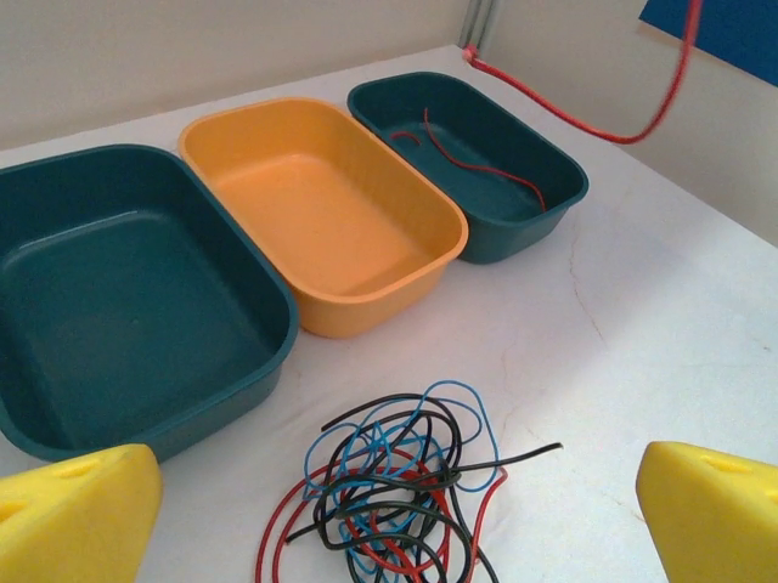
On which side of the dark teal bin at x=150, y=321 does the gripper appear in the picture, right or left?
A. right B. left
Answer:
A
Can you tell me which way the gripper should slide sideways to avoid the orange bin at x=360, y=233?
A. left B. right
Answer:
B
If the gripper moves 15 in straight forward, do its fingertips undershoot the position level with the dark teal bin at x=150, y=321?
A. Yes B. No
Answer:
B
